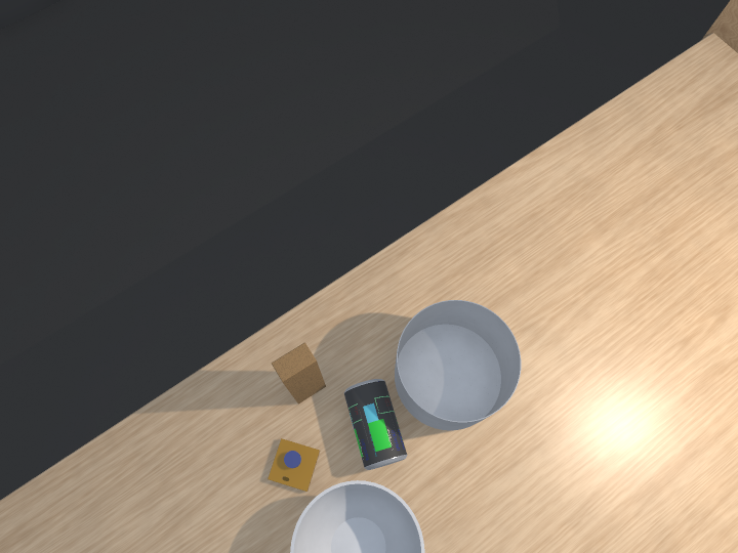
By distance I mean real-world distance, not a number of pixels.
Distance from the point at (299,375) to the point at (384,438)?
about 17.0 centimetres
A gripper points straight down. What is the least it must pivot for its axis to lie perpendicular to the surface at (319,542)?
about 49°
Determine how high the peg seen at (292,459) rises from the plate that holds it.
about 1.1 centimetres
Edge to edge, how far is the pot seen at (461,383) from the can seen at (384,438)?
about 1.6 centimetres
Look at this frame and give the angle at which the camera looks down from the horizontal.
about 69°
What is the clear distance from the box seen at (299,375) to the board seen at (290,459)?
about 5.7 centimetres
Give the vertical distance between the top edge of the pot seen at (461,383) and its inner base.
about 11.7 centimetres
